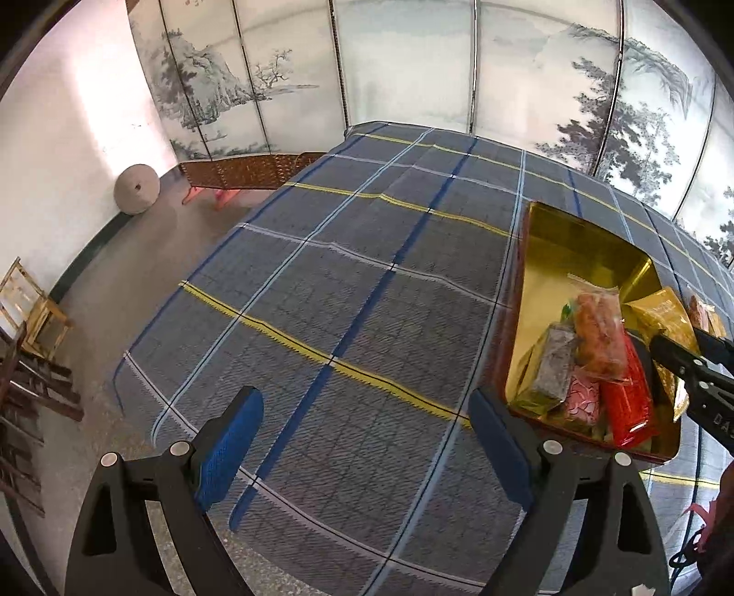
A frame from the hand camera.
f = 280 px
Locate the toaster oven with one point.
Not in view.
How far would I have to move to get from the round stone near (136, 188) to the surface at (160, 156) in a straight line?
44.3 centimetres.
